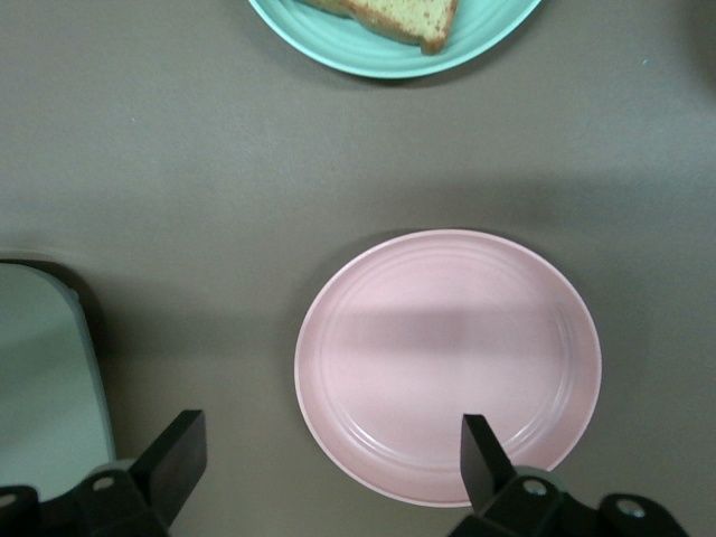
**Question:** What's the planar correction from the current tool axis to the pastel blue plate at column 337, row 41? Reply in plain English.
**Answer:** Go 4 mm to the left and 191 mm up.

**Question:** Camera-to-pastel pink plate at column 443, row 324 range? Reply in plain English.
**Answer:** Depth: 299 mm.

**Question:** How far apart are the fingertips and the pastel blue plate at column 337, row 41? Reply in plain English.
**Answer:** About 219 mm.

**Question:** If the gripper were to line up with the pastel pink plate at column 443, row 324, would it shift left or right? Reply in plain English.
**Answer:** Should be right.

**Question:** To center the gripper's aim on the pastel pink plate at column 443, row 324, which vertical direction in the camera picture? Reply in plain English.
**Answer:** Up, toward the pastel pink plate at column 443, row 324.

